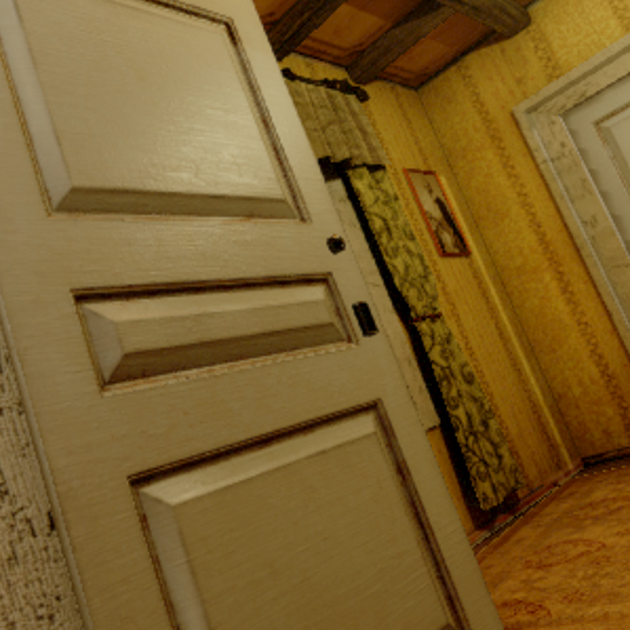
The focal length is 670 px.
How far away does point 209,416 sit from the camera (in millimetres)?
1360

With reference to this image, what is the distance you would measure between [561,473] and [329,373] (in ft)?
10.5

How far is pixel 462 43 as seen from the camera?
4.84 meters

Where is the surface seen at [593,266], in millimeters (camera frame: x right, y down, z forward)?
(1707, -300, 4531)

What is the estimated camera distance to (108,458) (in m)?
1.15

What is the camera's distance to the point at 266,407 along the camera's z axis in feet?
4.89

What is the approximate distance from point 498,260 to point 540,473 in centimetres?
151

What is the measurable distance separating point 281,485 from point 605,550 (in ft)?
5.53

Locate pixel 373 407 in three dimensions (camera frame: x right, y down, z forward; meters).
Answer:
(0.14, 0.25, 1.82)

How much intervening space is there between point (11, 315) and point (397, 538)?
1040 millimetres

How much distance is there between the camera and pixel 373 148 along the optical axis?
155 inches

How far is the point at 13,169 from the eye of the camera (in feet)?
4.05

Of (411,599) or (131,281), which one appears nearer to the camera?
(131,281)

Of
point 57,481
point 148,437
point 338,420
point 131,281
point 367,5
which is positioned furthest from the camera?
point 367,5

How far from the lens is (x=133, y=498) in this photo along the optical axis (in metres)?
1.17

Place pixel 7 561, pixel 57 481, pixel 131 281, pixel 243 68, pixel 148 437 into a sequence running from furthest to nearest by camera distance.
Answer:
pixel 243 68 > pixel 131 281 > pixel 148 437 > pixel 57 481 > pixel 7 561

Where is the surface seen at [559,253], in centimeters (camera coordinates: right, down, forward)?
(156, -40, 470)

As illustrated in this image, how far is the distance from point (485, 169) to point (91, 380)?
4.23m

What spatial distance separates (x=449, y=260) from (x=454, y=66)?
5.01ft

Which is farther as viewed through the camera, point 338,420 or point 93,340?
point 338,420

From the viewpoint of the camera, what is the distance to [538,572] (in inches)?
102

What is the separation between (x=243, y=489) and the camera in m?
1.35

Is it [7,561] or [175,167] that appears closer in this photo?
[7,561]
